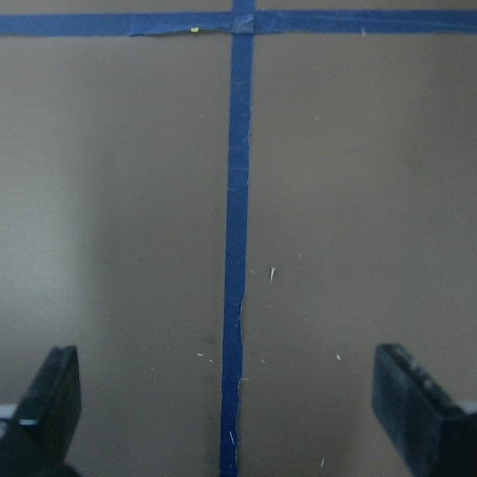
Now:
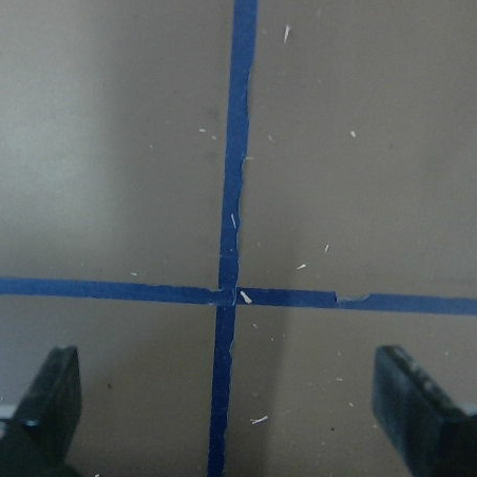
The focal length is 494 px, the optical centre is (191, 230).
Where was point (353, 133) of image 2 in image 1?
[337, 355]
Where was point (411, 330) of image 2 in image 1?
out of view
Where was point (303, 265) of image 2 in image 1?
[301, 476]
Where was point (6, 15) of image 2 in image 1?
[27, 259]
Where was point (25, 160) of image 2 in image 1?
hidden
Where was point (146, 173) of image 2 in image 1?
[148, 392]
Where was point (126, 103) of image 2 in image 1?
[130, 331]
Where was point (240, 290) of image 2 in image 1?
out of view
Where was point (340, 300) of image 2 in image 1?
out of view
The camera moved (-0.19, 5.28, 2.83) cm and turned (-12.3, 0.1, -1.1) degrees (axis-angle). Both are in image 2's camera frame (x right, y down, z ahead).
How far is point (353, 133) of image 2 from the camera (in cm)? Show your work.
In image 1: (337, 355)
Lens distortion: small
Without the rotation = (337, 355) rotated by (12.3, -0.1, 1.1) degrees = (330, 249)
Parallax in y = 249 - 133 = 116 px
Pixels from centre = 249 - 230 = 19 px
Depth = (focal length · move down - pixels from centre · move ahead) / parallax = (494 · 5.28 - 19 · 2.83) / 116 = (2608.32 - 53.77) / 116 = 2554.55 / 116 = 22.0 cm
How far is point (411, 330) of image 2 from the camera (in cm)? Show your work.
In image 1: out of view, so can't triangulate
Estimated depth ≈ 25.2 cm
